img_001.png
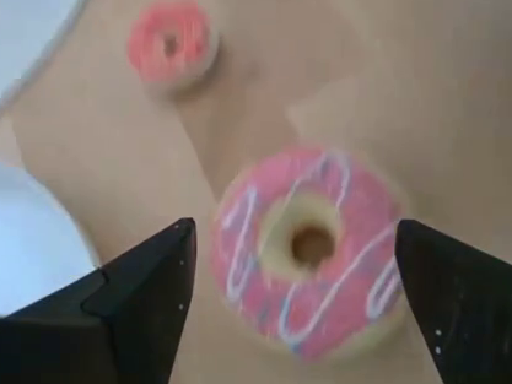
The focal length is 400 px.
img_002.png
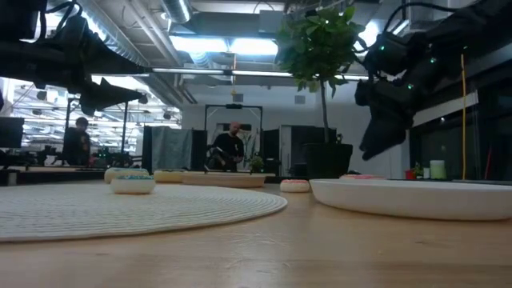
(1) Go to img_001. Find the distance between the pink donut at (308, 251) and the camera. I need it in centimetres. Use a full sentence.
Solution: The estimated depth of the pink donut at (308, 251) from the camera is 16.5 cm.
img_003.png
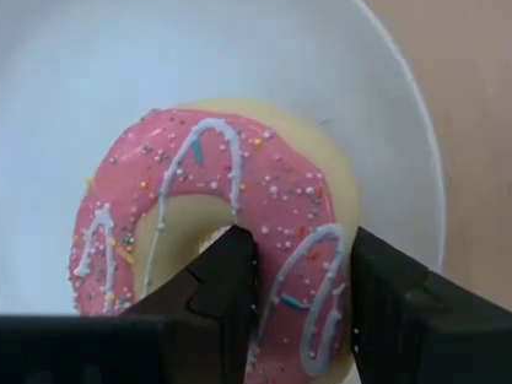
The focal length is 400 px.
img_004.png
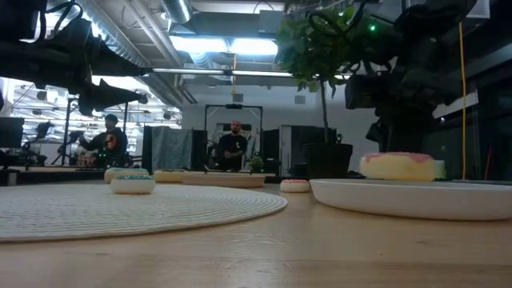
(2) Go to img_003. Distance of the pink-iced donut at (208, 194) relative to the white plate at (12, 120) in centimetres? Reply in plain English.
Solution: Straight-line distance, the white plate at (12, 120) to the pink-iced donut at (208, 194): 11.5 cm.
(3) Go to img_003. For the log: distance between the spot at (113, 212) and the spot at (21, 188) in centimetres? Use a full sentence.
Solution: The segment joining the spot at (113, 212) and the spot at (21, 188) has a length of 9.0 cm.
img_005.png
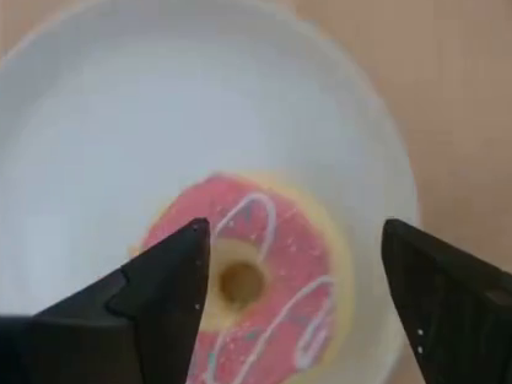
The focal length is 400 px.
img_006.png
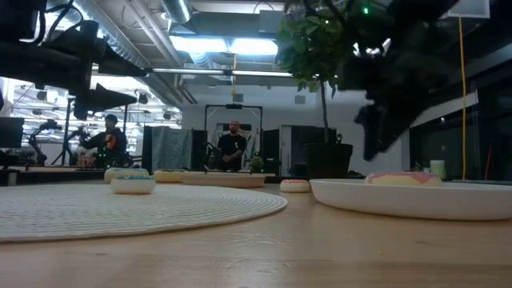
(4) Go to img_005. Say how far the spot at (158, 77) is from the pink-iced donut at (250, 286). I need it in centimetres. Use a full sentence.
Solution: The 3D distance between the spot at (158, 77) and the pink-iced donut at (250, 286) comes to 9.6 cm.
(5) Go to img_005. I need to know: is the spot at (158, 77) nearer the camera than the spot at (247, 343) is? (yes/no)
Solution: no
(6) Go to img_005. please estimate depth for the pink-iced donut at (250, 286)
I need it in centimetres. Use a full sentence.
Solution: The distance between the camera and the pink-iced donut at (250, 286) comes out to 14.5 cm.
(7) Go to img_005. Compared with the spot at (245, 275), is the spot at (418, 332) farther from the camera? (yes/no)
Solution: no
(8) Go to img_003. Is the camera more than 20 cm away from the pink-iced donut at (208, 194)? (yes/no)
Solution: no
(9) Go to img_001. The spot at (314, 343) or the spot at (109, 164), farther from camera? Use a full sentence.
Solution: Of the pair the spot at (314, 343) and the spot at (109, 164), the one farther out is the spot at (109, 164).
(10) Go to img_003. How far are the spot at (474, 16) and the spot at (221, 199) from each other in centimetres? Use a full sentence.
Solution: Measured in 3D, the distance from the spot at (474, 16) to the spot at (221, 199) is 10.3 cm.
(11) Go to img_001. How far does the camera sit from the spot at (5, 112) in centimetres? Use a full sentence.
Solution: The distance between the lens and the spot at (5, 112) is 23.4 cm.
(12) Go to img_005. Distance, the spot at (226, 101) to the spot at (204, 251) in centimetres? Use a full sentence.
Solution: The 3D distance between the spot at (226, 101) and the spot at (204, 251) comes to 7.9 cm.
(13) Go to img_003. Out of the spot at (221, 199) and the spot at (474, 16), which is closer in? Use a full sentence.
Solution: Of the spot at (474, 16) and the spot at (221, 199), the one nearer the lens is the spot at (221, 199).
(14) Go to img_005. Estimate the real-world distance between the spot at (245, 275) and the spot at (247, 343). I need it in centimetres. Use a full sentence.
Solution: Going straight from the spot at (245, 275) to the spot at (247, 343) covers 2.3 cm.
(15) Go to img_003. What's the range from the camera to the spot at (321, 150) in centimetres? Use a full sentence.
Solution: In camera coordinates, the spot at (321, 150) has a depth of 9.9 cm.
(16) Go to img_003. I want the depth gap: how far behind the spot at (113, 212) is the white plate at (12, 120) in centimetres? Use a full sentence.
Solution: Relative to the camera, the white plate at (12, 120) is deeper than the spot at (113, 212) by 6.2 cm.
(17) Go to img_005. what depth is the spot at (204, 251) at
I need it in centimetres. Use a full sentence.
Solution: In camera coordinates, the spot at (204, 251) has a depth of 10.5 cm.
